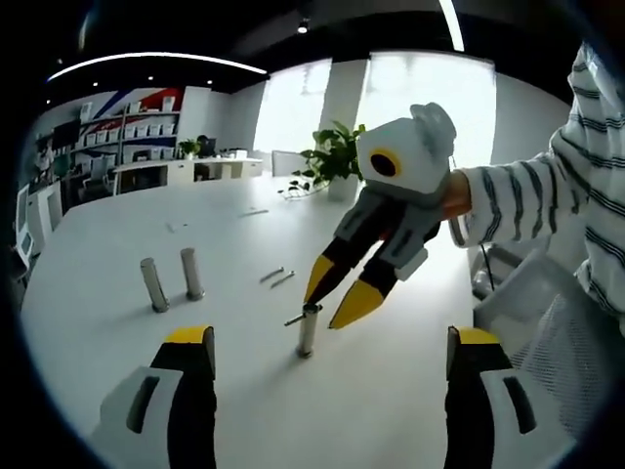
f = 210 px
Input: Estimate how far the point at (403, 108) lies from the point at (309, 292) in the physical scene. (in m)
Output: ~2.717 meters.
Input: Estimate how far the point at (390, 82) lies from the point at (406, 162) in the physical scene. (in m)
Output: ~2.895 meters.
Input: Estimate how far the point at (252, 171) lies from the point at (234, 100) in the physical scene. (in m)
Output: ~2.933 meters.
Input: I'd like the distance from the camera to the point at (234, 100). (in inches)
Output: ~162.3 inches.
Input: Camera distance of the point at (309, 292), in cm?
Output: ~17.9 centimeters.
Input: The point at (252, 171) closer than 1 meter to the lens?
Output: Nope.
